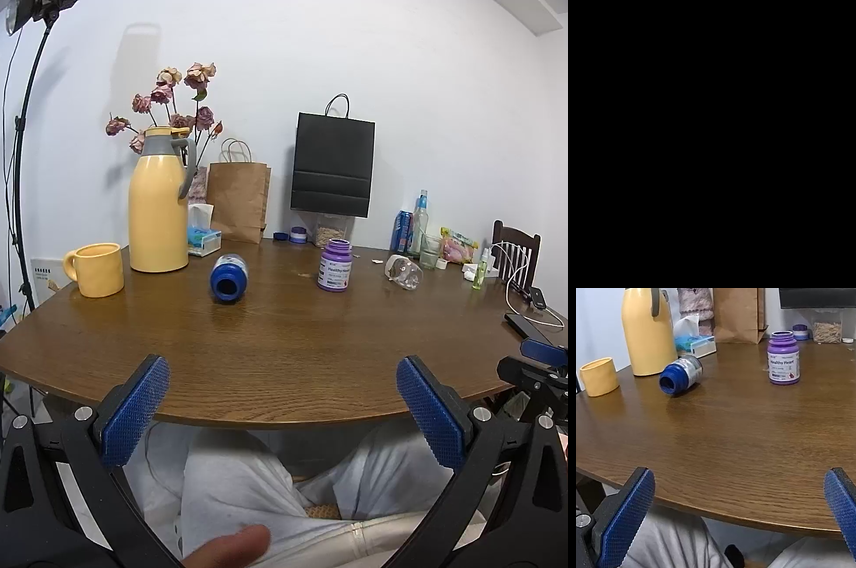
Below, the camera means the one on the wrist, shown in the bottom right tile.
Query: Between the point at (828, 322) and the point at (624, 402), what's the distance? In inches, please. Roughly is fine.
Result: Around 26 inches.
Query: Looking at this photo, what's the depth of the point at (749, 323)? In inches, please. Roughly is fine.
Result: It's roughly 31 inches from the lens.
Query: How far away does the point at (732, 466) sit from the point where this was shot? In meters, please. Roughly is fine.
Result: Looks like 0.29 meters.
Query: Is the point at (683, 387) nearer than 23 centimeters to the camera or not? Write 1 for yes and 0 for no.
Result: 0
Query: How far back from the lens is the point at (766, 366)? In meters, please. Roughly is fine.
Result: It's roughly 0.58 meters from the lens.
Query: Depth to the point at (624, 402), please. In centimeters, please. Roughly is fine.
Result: Close to 52 centimeters.
